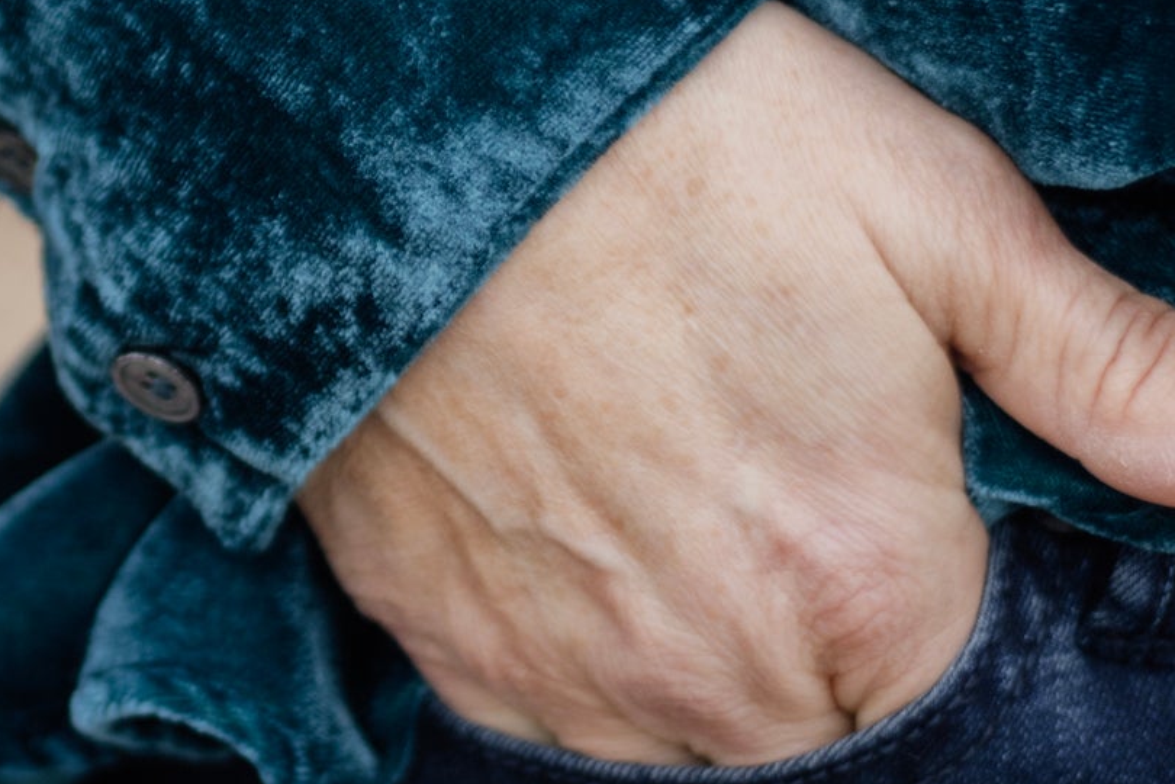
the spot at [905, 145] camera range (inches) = 15.4
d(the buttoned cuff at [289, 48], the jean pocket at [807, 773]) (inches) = 4.5
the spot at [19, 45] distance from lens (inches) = 16.0
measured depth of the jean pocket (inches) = 16.3
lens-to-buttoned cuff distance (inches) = 15.4
